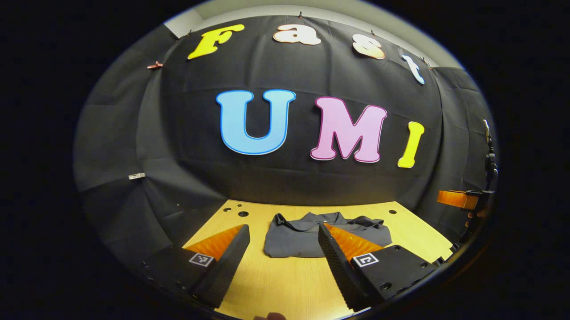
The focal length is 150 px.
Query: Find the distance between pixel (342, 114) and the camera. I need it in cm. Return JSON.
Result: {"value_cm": 55}
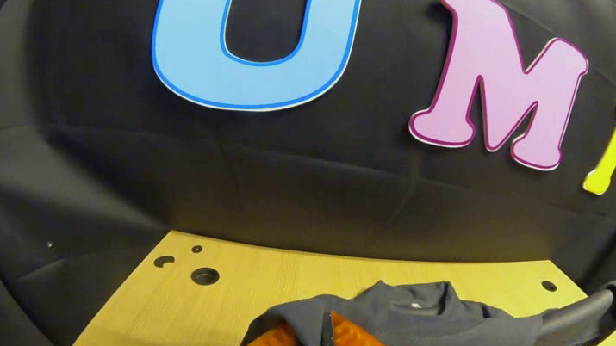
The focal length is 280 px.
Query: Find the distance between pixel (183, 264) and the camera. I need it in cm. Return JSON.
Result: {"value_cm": 49}
